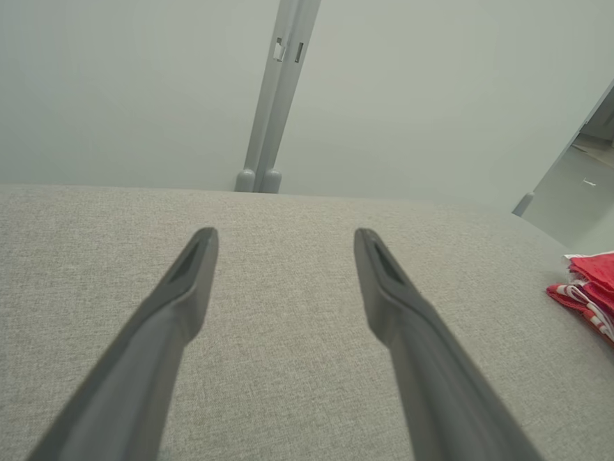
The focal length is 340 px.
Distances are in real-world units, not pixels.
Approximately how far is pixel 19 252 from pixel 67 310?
0.07 metres

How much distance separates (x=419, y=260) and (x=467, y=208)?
26.3cm

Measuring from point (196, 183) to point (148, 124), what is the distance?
0.508 ft

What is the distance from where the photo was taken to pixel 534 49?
83.2 centimetres

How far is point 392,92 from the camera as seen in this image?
0.75 meters

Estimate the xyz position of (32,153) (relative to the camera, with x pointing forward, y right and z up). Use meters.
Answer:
(0.526, -0.467, 0.132)

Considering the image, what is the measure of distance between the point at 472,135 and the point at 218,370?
94.1cm

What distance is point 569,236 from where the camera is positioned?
184.3cm

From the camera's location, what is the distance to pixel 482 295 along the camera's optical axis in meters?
0.36

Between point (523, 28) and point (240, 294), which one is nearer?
point (240, 294)

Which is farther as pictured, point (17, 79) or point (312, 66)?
point (312, 66)

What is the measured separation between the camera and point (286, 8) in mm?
560

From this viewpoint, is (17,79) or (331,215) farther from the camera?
(17,79)

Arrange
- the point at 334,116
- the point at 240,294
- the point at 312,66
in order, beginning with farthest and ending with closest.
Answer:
the point at 334,116 → the point at 312,66 → the point at 240,294

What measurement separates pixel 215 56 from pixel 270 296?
47.4 cm

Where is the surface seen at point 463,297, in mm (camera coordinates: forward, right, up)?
(347, 152, -65)

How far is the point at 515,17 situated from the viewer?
2.480 ft

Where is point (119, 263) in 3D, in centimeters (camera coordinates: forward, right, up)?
(24.6, -14.2, -2.5)

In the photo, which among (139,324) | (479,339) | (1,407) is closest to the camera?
(139,324)

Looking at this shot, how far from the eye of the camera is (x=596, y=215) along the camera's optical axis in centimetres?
224.5

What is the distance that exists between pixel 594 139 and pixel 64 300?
5.24 m

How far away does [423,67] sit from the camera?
743mm

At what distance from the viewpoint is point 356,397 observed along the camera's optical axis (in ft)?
0.73
